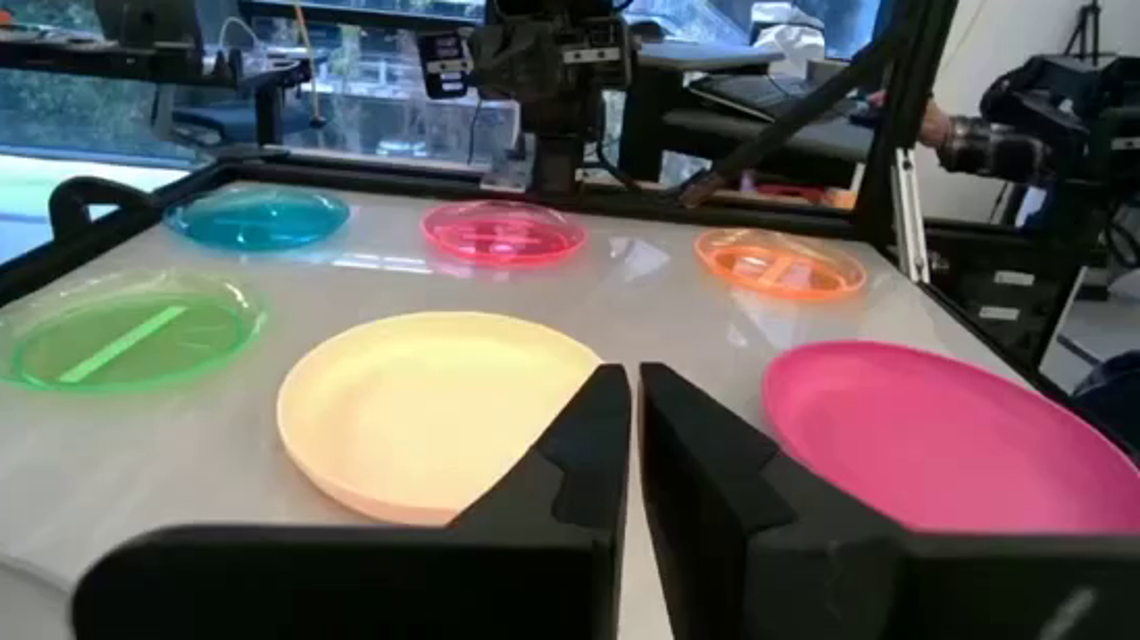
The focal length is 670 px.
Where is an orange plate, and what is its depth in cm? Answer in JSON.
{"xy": [777, 264], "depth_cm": 65.4}
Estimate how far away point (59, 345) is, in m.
0.404
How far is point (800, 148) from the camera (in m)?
0.978
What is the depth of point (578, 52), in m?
0.550
